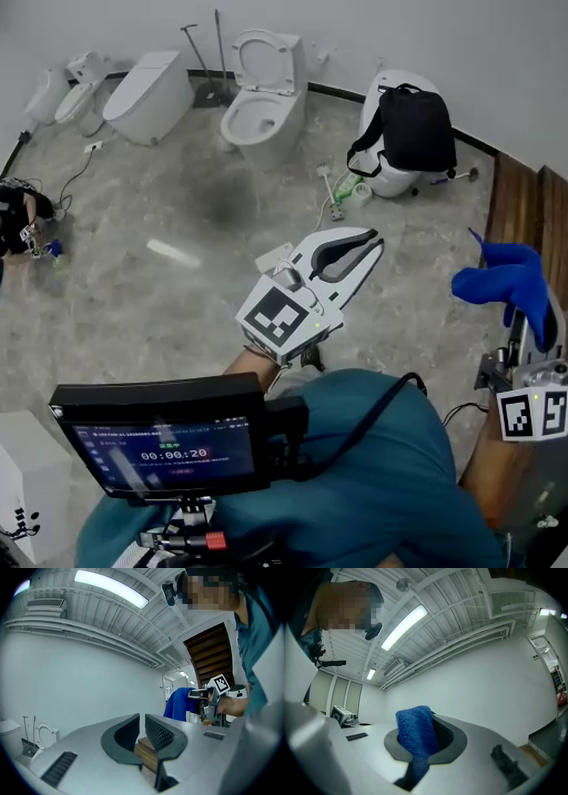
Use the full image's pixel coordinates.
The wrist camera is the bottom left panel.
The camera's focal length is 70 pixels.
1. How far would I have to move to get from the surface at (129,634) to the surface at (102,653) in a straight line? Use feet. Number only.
2.9
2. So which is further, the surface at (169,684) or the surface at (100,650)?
surface at (169,684)
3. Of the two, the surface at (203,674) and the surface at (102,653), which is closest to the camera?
surface at (102,653)
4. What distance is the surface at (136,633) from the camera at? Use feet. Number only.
5.2
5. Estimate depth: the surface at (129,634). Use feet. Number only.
5.2
